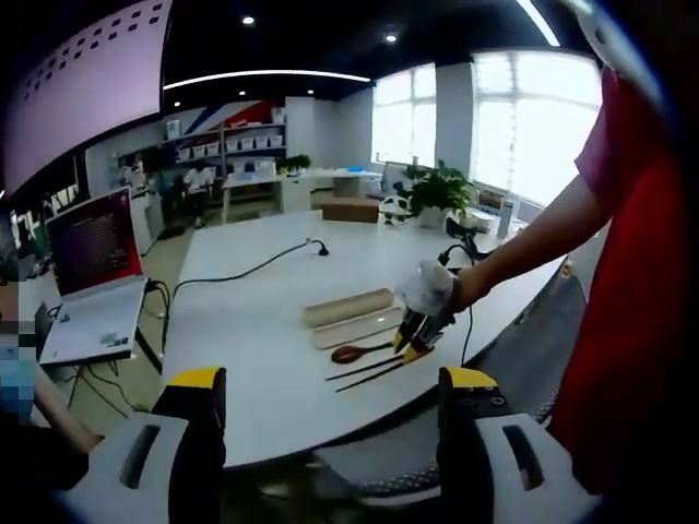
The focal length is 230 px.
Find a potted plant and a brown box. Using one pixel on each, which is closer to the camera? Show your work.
Potted plant: pixel (440, 190), depth ≈ 105.2 cm
Brown box: pixel (347, 210), depth ≈ 119.5 cm
Compare the depths: 105.2 < 119.5
Answer: potted plant
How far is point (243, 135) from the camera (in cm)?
469.9
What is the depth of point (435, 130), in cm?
277.7
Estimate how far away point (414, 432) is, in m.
0.284
